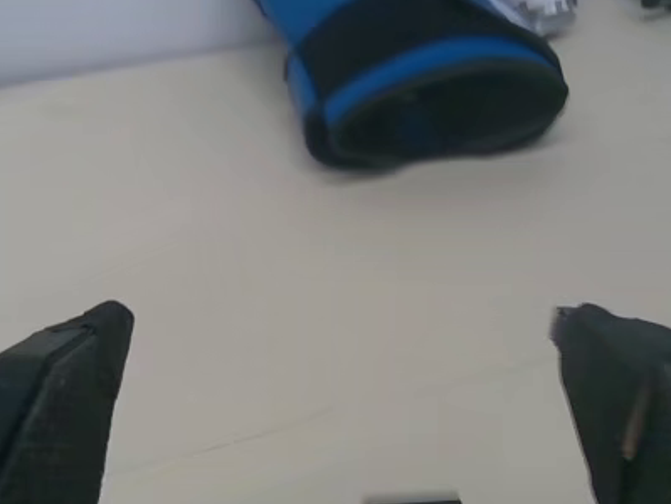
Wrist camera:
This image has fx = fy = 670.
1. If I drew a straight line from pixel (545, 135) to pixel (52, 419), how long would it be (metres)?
0.363 m
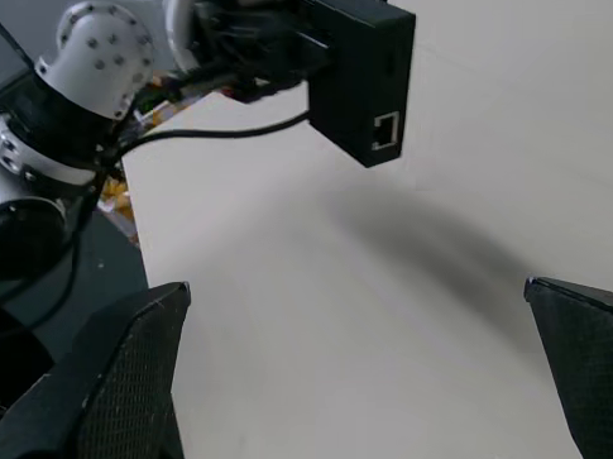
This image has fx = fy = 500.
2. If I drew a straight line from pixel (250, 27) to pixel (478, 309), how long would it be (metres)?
0.213 m
